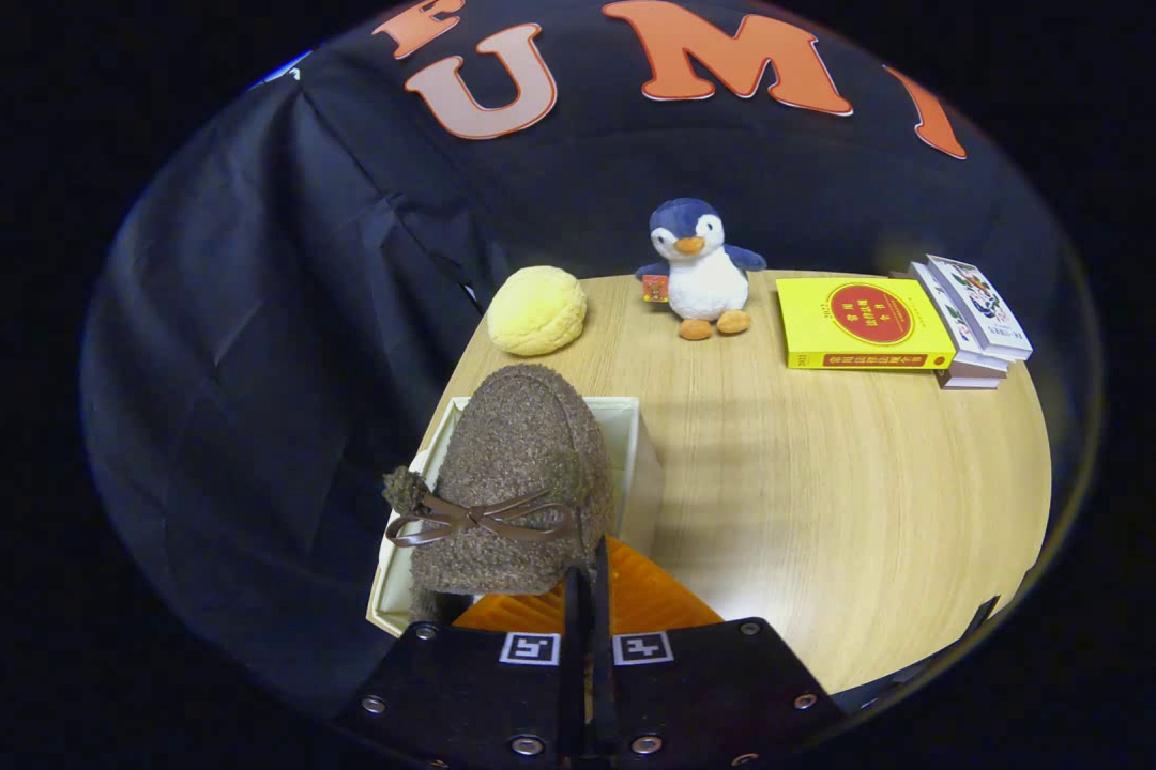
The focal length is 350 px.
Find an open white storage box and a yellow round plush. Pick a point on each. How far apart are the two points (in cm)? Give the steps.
Open white storage box: at (636, 433), depth ≈ 25.4 cm
Yellow round plush: at (536, 310), depth ≈ 50.3 cm
Offset in the image plane ≈ 21.3 cm
Depth offset = 50.3 − 25.4 = 24.9 cm
Total distance = √(offset in the image plane² + depth offset²) = √(21.3² + 24.9²) = 32.8 cm
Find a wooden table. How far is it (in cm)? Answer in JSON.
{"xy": [836, 503], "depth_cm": 31.4}
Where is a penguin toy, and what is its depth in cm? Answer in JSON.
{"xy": [703, 266], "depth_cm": 43.8}
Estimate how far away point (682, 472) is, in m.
0.400
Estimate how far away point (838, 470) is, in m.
0.335
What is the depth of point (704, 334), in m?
0.499
